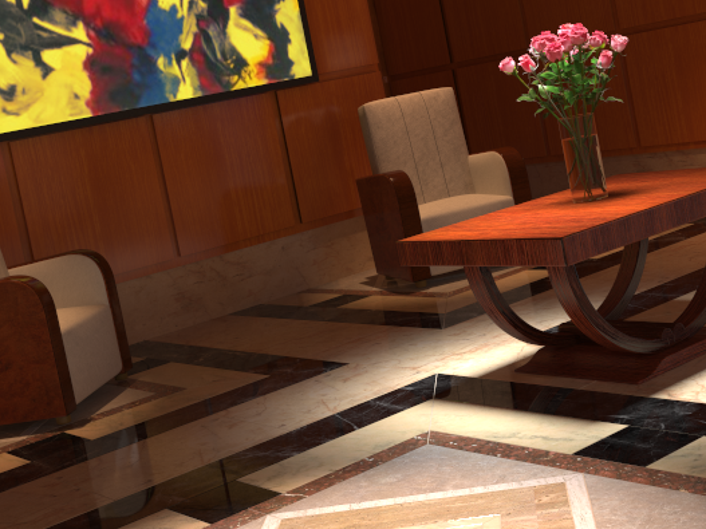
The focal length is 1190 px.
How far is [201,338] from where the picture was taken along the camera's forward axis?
582 centimetres

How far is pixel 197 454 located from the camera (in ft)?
12.6

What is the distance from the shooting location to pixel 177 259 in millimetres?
6147

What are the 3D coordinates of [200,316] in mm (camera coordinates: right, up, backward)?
(-806, -275, -6254)

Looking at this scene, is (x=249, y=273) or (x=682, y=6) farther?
(x=682, y=6)

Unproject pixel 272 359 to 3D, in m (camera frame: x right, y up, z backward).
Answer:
(-0.34, -0.40, -5.05)

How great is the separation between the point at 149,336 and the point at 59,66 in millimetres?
1449

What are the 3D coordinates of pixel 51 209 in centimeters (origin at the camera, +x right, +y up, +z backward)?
(-146, 26, -569)

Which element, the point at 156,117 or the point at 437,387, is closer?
the point at 437,387

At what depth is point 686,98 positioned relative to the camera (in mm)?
7717

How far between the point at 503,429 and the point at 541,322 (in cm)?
133

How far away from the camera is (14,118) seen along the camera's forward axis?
5500 millimetres

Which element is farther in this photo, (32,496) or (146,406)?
(146,406)

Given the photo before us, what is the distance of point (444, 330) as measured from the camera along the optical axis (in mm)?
4999

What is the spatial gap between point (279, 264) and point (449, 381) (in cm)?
252

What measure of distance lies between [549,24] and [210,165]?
3266 mm

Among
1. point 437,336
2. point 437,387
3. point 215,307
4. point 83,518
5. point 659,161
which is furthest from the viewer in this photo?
point 659,161

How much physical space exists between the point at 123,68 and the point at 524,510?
12.1 ft

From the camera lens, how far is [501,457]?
3306 millimetres

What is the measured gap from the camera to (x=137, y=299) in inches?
237

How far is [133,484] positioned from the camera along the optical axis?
3.67 meters

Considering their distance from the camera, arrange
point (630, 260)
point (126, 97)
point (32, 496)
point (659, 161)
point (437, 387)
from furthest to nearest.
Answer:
point (659, 161) → point (126, 97) → point (630, 260) → point (437, 387) → point (32, 496)

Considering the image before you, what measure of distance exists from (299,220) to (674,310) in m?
2.56
